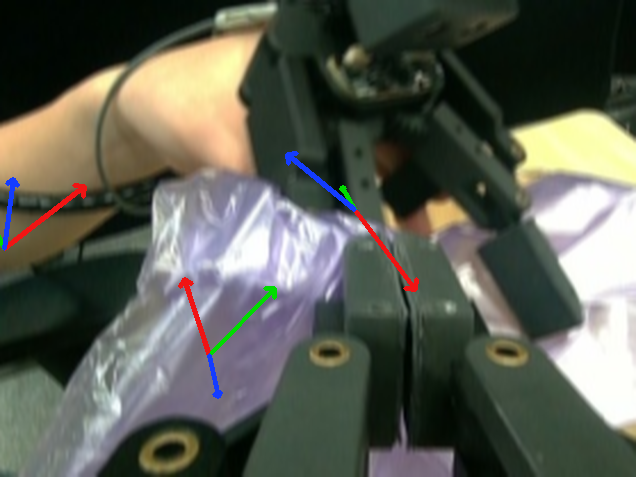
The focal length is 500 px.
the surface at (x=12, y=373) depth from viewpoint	1423 millimetres.
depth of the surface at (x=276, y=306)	108 millimetres.
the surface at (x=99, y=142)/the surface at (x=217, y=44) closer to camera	The surface at (x=217, y=44).
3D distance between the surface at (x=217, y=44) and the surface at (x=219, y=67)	17 millimetres.
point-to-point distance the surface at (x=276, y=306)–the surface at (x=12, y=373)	1602 millimetres.
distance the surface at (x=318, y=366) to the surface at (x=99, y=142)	211 millimetres.
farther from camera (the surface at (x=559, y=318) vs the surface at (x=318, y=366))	The surface at (x=559, y=318).
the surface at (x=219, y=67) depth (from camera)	196 millimetres.
